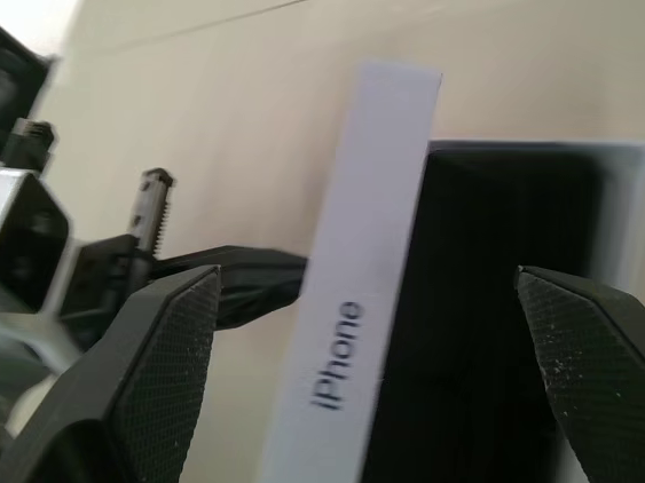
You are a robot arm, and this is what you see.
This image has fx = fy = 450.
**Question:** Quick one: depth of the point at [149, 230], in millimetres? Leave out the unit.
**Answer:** 197

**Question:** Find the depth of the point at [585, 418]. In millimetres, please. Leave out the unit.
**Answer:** 73

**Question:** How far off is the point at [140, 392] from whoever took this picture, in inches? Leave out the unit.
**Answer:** 2.4

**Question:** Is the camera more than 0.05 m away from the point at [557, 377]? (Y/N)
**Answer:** Y

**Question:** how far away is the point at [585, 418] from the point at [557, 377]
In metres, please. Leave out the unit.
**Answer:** 0.010

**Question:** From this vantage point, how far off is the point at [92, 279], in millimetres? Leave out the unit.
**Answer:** 173

